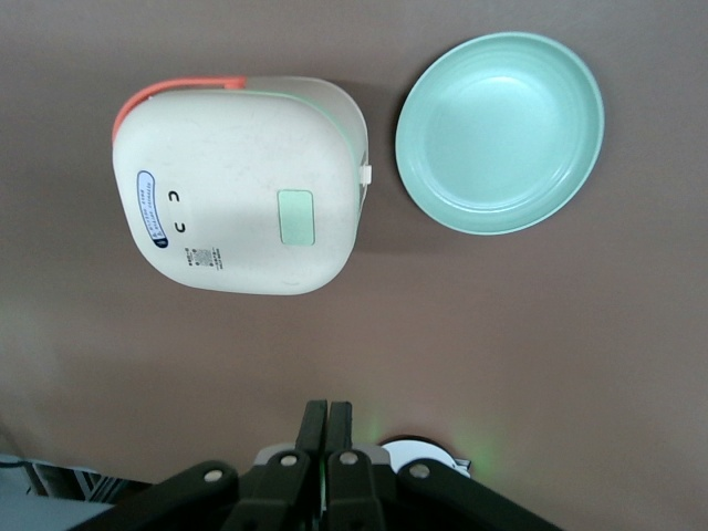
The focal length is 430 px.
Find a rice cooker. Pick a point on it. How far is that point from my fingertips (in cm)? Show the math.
Where the fingertips would meet: at (332, 412), depth: about 15.5 cm
Rice cooker: at (237, 183), depth: about 30.6 cm
Ahead = object depth - fingertip depth = 30.6 - 15.5 = 15.1 cm
Right of the fingertips: about -7.8 cm
Down from the fingertips: about -11.3 cm
Straight-line distance = sqrt(ahead^2 + right^2 + down^2) = sqrt(15.1^2 + (-7.8)^2 + (-11.3)^2) = 20.4 cm
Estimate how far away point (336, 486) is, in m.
0.096
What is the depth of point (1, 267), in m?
0.620
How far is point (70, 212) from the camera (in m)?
0.559
